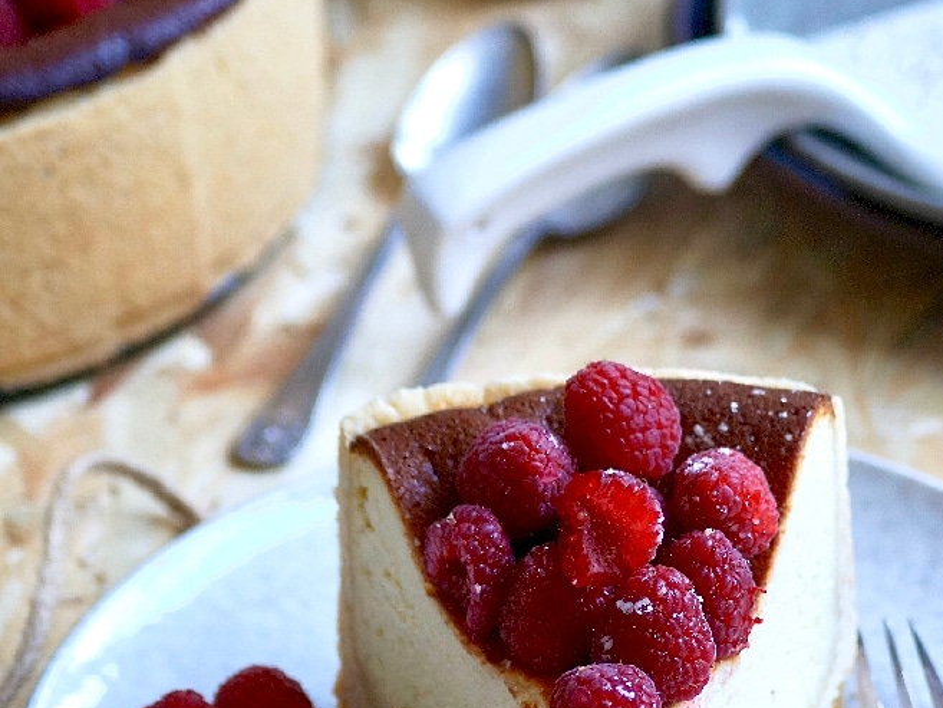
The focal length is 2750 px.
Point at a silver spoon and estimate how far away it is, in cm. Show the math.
Location: (414, 144)
Edges: (249, 468), (511, 23)
Size in the image = √((511 - 249)² + (468 - 23)²) = 516 px
Real size ≈ 12.5 cm
Distance from the camera = focal length × real size / size in the image = 2750 × 12.5 / 516 = 66.6 cm
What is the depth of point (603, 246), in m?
0.646
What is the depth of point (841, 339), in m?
0.608
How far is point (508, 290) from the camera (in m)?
0.632
